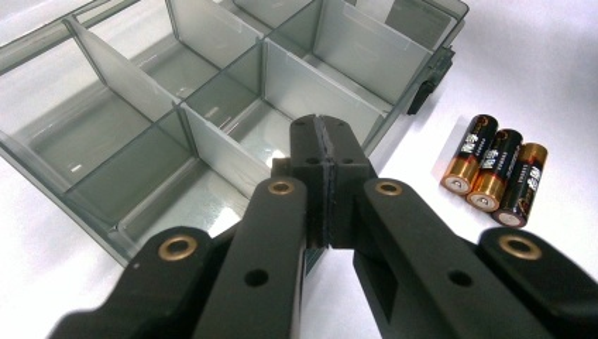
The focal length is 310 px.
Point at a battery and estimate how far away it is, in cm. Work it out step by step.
Pixel: (464, 165)
Edges: (459, 147), (481, 159)
Span in pixels = sqrt((481 - 459)^2 + (159 - 147)^2) = 25 px
True span: about 1.2 cm
Depth = focal length * true span / span in pixels = 310 * 1.2 / 25 = 14.9 cm
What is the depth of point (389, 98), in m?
0.176
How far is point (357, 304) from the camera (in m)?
0.129
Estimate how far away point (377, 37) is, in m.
0.154
